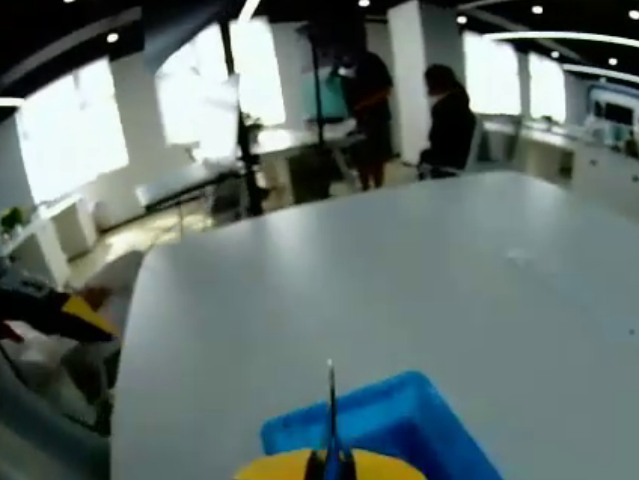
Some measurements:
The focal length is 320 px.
Operator: How far away from the viewer does pixel <501, 246> sit (centimeters)?
Robot: 48.6
Operator: What's the range from the camera to pixel <531, 94> (centimeters)?
Robot: 420.9
Operator: Pixel <501, 246> is how far from pixel <455, 276> (centimeters)?
Robot: 14.5
